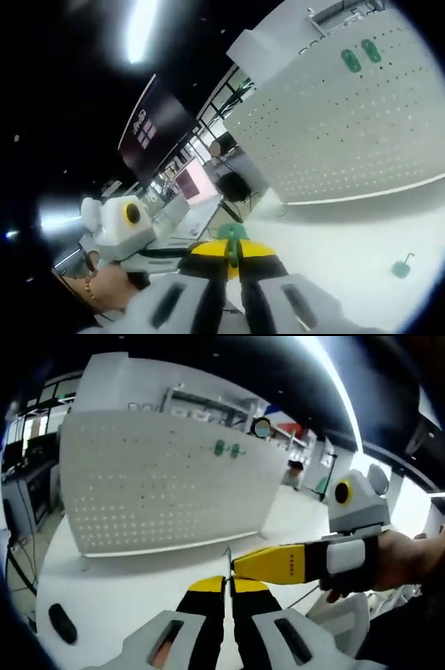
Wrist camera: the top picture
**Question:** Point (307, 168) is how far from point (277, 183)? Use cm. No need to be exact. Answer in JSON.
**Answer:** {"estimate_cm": 14}

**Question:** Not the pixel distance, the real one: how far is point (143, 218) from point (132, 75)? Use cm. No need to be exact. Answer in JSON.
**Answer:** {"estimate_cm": 269}

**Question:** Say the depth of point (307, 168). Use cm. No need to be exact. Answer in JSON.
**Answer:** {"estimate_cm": 35}

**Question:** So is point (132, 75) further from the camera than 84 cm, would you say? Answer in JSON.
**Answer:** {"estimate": true}

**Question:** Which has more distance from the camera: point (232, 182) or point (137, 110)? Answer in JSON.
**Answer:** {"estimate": "point (232, 182)"}

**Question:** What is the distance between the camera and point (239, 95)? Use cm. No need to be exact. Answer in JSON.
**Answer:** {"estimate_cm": 375}

